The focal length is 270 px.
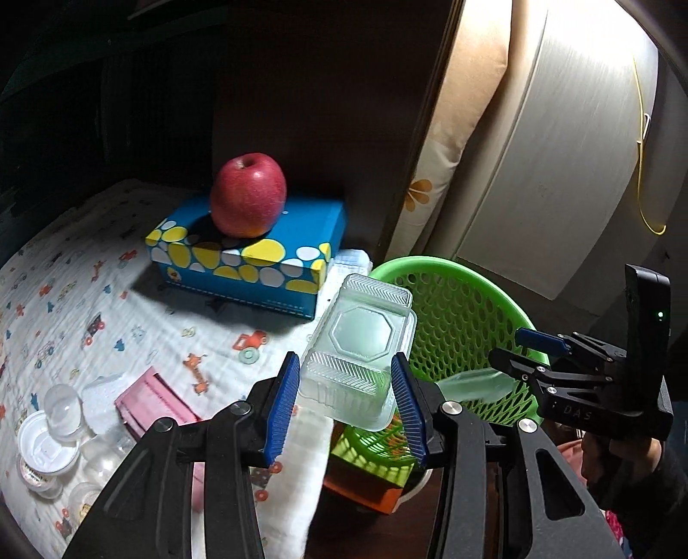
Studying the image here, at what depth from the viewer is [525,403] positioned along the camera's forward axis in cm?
24.6

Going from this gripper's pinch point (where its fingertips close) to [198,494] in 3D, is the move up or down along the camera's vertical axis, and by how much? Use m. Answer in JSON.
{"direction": "down", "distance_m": 0.112}

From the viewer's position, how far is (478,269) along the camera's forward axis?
629 mm

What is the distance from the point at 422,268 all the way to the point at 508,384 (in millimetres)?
204

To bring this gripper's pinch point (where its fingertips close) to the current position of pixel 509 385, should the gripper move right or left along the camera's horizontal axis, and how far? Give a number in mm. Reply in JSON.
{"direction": "right", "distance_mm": 150}

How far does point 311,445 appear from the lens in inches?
8.16

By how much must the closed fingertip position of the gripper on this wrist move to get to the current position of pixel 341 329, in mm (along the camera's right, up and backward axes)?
(-1, 15, -8)

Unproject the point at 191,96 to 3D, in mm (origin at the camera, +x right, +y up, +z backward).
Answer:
(-330, 424, -384)

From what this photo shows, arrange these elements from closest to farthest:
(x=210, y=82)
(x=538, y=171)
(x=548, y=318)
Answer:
1. (x=210, y=82)
2. (x=538, y=171)
3. (x=548, y=318)

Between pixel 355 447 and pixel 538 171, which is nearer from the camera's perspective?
pixel 355 447

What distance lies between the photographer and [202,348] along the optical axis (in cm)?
25.8

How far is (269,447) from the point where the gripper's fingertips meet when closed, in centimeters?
7.0

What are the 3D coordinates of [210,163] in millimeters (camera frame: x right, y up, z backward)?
(-296, 286, -484)

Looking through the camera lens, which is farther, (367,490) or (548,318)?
(548,318)

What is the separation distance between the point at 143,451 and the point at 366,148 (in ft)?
1.163

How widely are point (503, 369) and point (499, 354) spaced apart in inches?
0.47

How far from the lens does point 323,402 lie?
13.6 centimetres

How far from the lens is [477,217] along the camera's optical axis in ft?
1.775

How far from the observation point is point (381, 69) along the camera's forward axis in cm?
22.9

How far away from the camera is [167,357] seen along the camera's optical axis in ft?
0.788

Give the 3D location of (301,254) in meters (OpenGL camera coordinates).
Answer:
(-0.041, 0.037, -0.256)

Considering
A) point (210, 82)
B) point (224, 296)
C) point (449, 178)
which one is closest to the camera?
point (224, 296)

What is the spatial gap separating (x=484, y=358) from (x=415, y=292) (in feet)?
0.525

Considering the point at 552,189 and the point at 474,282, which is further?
the point at 552,189

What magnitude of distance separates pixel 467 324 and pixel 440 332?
0.053m

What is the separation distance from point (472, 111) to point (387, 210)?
382 millimetres

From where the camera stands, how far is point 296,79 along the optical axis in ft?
0.832
